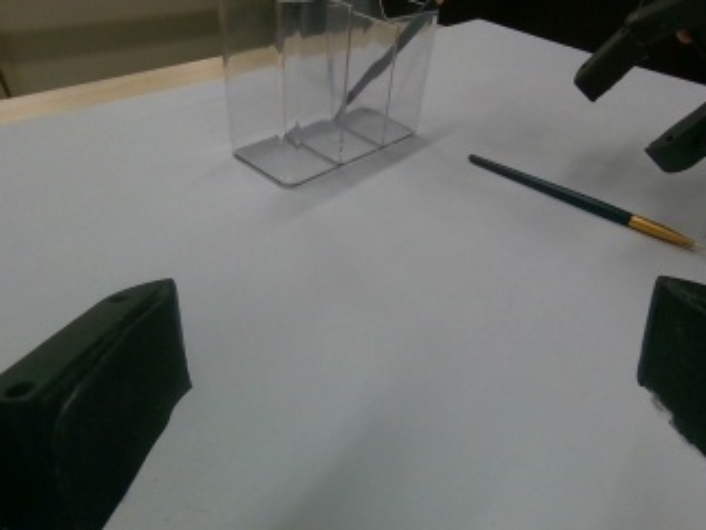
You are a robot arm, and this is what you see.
Operator: What's the z-distance of the spot at pixel column 616, row 502 from the camera? Give it in meters.
Robot: 0.16
Operator: Tell me which of the spot at pixel column 407, row 246 and the spot at pixel column 60, row 122 is more distant from the lens.
Robot: spot at pixel column 60, row 122
Operator: Which one is farther, camera-wise: the spot at pixel column 162, row 65 or the spot at pixel column 543, row 347?
Robot: spot at pixel column 162, row 65
Operator: The spot at pixel column 250, row 149 — depth? Give it in meters.
Robot: 0.29
Operator: depth of the spot at pixel column 475, row 153
Give it in meters.
Robot: 0.34
Operator: How far off is the spot at pixel column 407, row 246 from the spot at pixel column 162, row 65? Give it in meters.
Robot: 1.51
